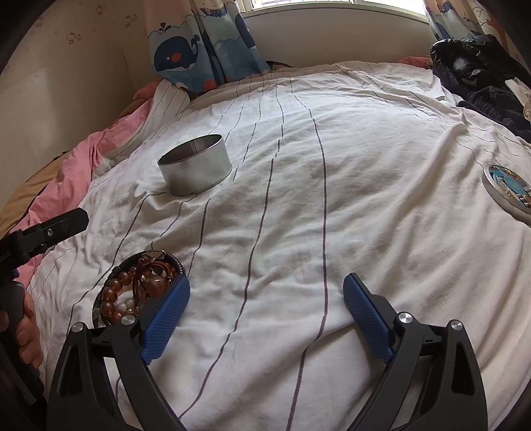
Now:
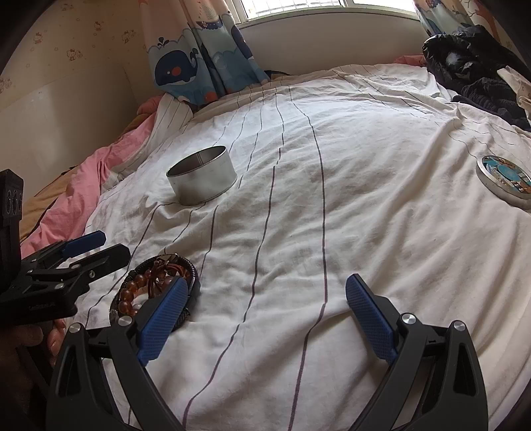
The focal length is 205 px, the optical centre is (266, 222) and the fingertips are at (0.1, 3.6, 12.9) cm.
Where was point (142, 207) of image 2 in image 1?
[131, 196]
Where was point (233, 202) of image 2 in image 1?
[227, 195]
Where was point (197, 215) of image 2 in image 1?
[187, 207]
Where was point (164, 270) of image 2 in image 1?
[150, 268]
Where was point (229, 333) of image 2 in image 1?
[219, 343]
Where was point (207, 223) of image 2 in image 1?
[198, 217]
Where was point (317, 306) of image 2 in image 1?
[317, 319]
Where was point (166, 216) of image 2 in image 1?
[154, 207]
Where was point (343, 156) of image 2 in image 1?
[346, 153]
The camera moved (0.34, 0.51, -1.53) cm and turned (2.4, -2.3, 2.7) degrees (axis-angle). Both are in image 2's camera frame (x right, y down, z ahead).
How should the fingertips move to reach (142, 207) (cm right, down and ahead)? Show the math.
Same point in image 1: (131, 196)
Lens distortion: too large to triangulate
Depth by eye ≈ 28.3 cm
Right of the camera ≈ -19.9 cm
Down from the camera ≈ -2.5 cm
From the fingertips = (right, down, depth) − fingertips = (-19.9, -2.5, 28.3) − (0.1, 3.6, 12.9) = (-20.0, -6.1, 15.4) cm
Between the fingers? no
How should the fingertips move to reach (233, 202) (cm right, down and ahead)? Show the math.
Same point in image 1: (227, 195)
Lens distortion: small
Corrected for the turn = (227, 195) rotated by (-2.4, 2.3, -2.7) degrees = (235, 205)
Parallax in y = 205 − 202 = 3 px, too small to triangulate
Depth by eye ≈ 20.5 cm
Right of the camera = (x − centre x) × depth / focal length = (233 − 266) × 20.5 / 205 = -3.3 cm
Down from the camera = (y − centre y) × depth / focal length = (202 − 222) × 20.5 / 205 = -2.0 cm
From the fingertips = (right, down, depth) − fingertips = (-3.3, -2.0, 20.5) − (0.1, 3.6, 12.9) = (-3.4, -5.6, 7.6) cm
Between the fingers? no
